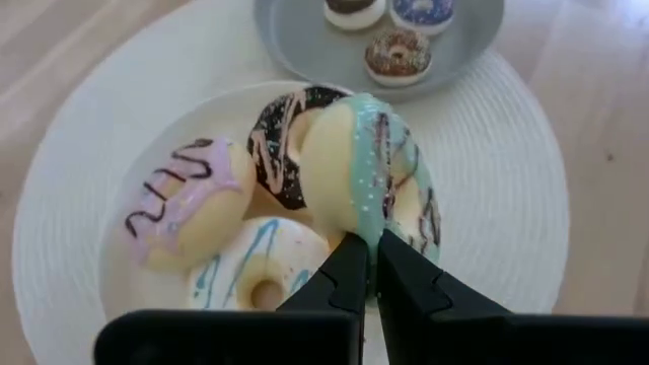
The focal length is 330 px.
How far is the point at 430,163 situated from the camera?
21.9cm

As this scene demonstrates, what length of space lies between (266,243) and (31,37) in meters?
0.308

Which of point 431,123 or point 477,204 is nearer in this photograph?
point 477,204

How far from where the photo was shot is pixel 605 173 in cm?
21.2

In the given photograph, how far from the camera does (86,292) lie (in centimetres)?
19.4

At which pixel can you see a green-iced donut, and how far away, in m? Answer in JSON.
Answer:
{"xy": [375, 166], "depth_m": 0.103}

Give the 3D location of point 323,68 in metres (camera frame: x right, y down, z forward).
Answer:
(-0.003, -0.091, 0.253)

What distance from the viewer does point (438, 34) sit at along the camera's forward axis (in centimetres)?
25.5

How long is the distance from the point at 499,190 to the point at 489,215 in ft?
0.064

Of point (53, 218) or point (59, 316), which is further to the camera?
point (53, 218)

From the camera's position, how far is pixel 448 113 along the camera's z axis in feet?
0.770

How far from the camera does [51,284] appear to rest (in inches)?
7.80

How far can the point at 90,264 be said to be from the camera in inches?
7.94

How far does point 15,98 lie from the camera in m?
0.261

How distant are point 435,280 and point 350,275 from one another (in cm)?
1.8

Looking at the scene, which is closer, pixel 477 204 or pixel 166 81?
pixel 477 204

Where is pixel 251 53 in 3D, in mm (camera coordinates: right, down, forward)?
(-62, -109, 268)

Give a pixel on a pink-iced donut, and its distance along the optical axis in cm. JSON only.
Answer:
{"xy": [188, 203], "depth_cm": 15.0}

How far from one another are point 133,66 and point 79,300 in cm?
18.2
